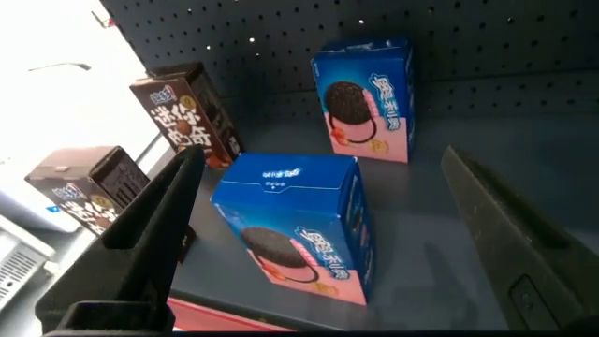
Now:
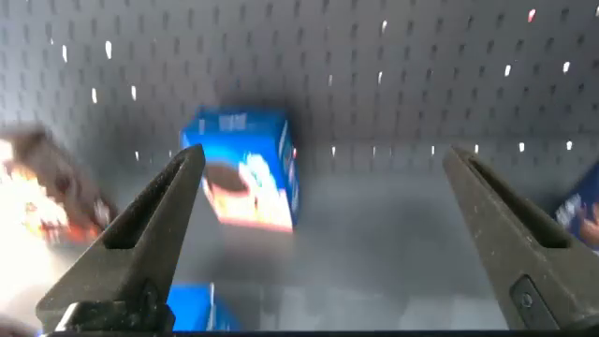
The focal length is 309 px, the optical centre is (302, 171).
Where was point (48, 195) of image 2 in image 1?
[200, 124]
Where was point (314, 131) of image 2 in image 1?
[433, 69]
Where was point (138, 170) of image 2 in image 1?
[260, 119]
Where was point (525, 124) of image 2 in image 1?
out of view
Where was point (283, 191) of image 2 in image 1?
[403, 119]
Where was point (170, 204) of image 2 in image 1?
on the gripper
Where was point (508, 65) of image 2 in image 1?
out of view
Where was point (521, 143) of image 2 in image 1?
out of view
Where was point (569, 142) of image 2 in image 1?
out of view
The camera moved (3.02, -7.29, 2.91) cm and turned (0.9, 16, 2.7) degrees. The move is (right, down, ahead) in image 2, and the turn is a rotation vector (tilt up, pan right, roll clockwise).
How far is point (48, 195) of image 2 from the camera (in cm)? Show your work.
Match in image 1: (200, 124)
Lens distortion: too large to triangulate
Estimated depth ≈ 32.2 cm
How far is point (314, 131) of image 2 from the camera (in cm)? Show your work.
Match in image 1: (433, 69)
Lens distortion: small
Corrected for the turn = (433, 69) rotated by (-0.9, -16, -2.7) degrees = (335, 78)
Disparity in y = 78 − 131 = -53 px
Pixels from centre = 78 − 171 = -93 px
Depth = (focal length × move down − pixels from centre × move ahead) ÷ disparity = (309 × (-7.29) − (-93) × 2.91) ÷ (-53) = (-2252.61 − (-270.63)) ÷ (-53) = -1981.98 ÷ (-53) = 37.4 cm
